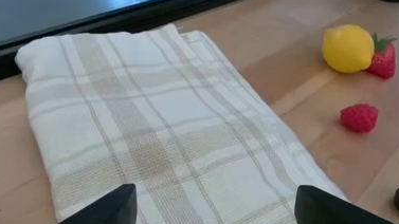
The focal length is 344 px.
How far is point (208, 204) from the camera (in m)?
0.200
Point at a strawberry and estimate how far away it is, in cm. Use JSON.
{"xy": [382, 58], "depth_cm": 33.7}
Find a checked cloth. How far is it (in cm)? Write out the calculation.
Location: (153, 137)
Edges: (47, 176), (326, 176)
Span in the image = 326 - 47 = 279 px
Real span: about 18.0 cm
Distance from the camera = focal length * real span / span in the image = 344 * 18.0 / 279 = 22.2 cm
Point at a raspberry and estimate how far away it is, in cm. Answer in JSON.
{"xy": [359, 115], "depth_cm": 27.8}
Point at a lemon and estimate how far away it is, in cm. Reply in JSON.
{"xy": [347, 47], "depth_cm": 32.5}
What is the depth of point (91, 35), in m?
0.290
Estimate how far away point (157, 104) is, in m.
0.248
